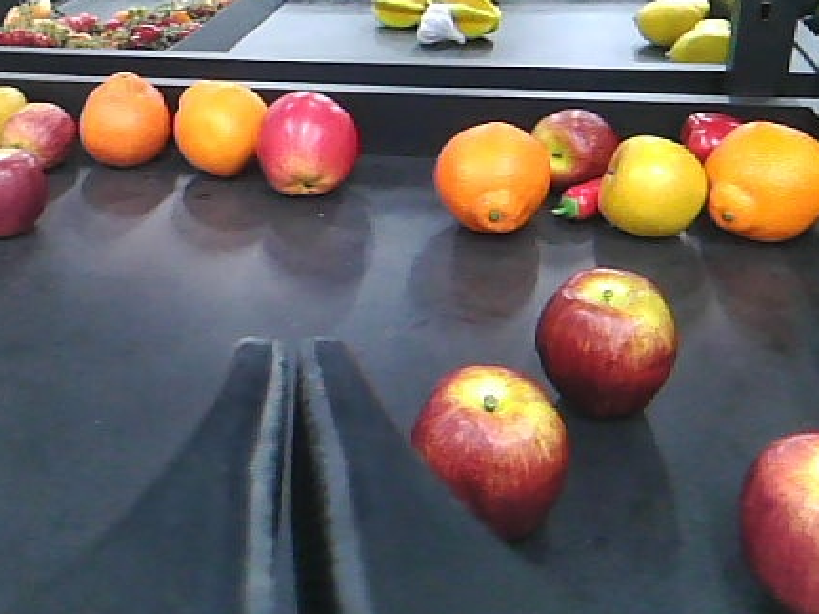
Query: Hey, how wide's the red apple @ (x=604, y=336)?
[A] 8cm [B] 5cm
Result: A
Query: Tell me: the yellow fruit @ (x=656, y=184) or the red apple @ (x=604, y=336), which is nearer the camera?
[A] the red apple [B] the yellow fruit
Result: A
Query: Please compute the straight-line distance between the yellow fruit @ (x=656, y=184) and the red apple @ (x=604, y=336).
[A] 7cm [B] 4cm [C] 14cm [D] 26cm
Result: D
